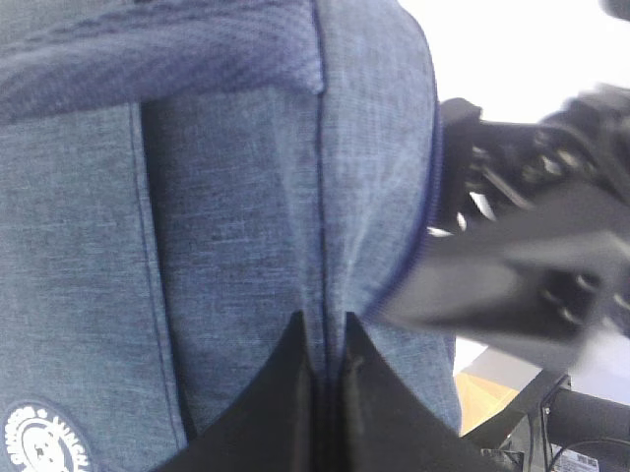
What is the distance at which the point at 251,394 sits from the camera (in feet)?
0.265

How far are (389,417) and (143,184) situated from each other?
0.083m

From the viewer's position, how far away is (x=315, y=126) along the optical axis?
10.3 cm

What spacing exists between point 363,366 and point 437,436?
2.2 centimetres

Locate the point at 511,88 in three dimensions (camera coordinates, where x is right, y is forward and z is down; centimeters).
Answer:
(20.7, 51.5, -13.9)

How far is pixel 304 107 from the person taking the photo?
104 mm

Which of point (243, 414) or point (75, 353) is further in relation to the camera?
point (75, 353)

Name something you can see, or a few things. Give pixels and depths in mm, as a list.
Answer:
- lunch bag [226, 197]: 118 mm

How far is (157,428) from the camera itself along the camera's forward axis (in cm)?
13.5

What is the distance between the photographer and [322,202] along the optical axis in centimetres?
10.3

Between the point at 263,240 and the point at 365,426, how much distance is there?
0.186 ft

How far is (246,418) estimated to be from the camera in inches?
2.90

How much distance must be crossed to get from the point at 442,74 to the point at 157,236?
0.377 metres

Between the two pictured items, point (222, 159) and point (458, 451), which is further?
point (222, 159)

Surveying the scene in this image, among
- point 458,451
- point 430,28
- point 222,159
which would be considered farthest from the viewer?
point 430,28

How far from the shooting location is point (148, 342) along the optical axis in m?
0.131

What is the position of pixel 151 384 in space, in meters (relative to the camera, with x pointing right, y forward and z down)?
(-0.045, 0.133, 0.045)

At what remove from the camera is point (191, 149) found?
117 mm
